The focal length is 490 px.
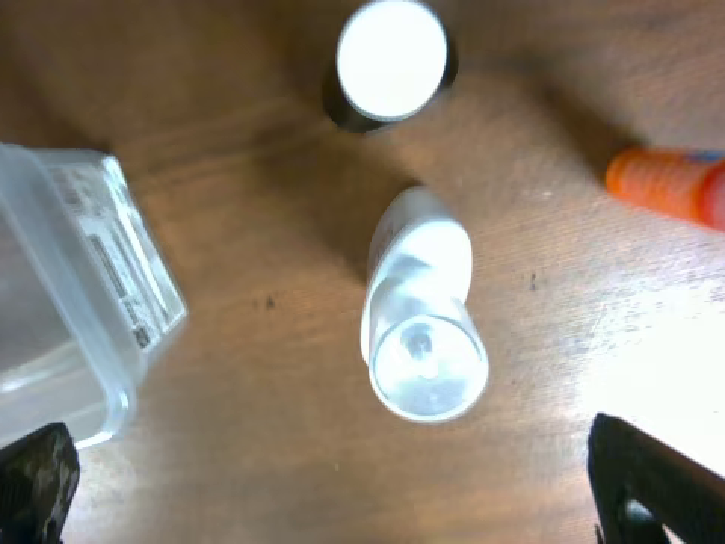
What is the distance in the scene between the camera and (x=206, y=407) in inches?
11.73

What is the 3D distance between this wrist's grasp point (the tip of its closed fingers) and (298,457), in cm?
22.7

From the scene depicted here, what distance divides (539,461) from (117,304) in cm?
24.9

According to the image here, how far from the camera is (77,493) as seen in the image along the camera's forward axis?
8.2cm

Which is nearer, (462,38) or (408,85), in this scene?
(408,85)

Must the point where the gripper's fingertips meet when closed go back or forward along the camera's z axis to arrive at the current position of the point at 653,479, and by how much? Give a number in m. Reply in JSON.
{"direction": "back", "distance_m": 0.019}

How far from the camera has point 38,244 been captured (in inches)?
6.62

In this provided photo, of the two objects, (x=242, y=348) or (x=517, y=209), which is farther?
(x=242, y=348)

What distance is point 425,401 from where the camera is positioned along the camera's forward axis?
0.420ft

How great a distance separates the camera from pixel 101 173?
0.233 m

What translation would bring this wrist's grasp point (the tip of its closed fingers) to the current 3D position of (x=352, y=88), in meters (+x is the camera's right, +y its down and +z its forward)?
(0.007, -0.086, 0.044)

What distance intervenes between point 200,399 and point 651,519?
10.43 inches

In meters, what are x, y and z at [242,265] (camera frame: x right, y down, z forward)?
(-0.068, -0.004, 0.271)

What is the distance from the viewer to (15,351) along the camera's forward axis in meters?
0.294

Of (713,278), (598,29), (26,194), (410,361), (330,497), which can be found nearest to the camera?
(410,361)

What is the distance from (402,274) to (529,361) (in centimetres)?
15.7

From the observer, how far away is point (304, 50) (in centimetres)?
23.8

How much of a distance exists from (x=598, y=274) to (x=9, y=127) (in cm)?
32.9

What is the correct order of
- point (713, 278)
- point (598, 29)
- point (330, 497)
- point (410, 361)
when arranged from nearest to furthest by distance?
point (410, 361) → point (598, 29) → point (713, 278) → point (330, 497)

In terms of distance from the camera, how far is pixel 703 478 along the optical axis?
0.238 feet

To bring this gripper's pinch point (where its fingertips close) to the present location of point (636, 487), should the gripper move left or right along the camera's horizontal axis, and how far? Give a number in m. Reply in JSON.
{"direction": "right", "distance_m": 0.051}

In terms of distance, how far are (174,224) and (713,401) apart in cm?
30.8

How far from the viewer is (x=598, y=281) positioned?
26.5cm

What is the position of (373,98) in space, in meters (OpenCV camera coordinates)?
(0.003, -0.049, 0.139)

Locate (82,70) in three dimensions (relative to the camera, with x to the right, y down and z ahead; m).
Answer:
(-0.149, -0.107, 0.245)

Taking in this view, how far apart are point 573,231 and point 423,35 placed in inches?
6.28
